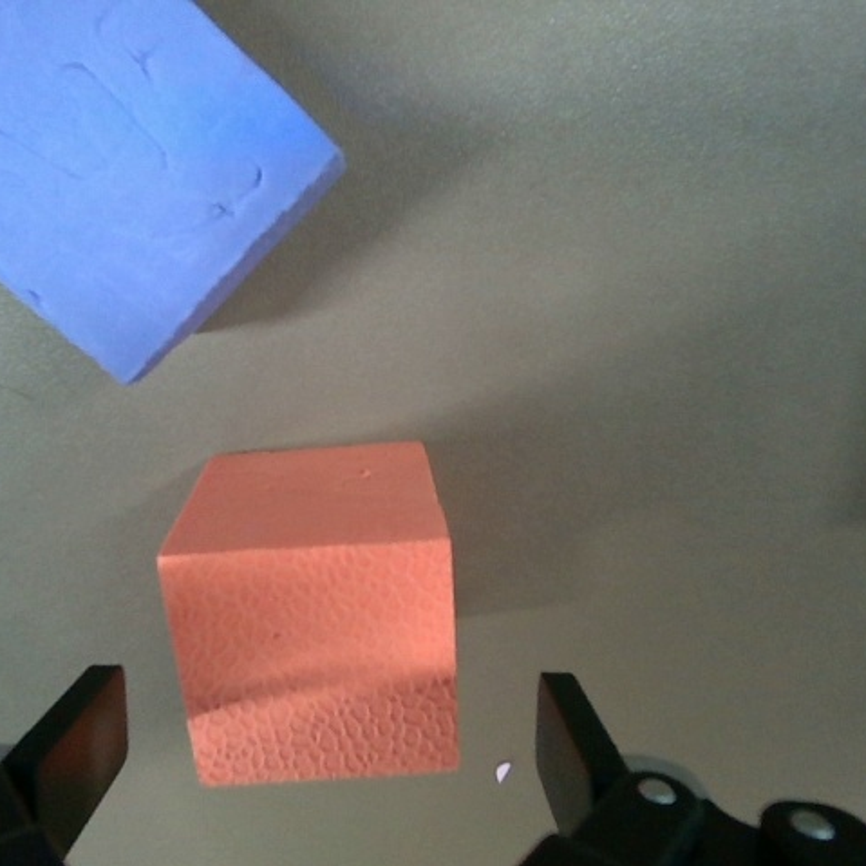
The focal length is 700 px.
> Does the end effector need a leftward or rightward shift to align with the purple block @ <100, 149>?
left
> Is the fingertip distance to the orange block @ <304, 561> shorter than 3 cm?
No
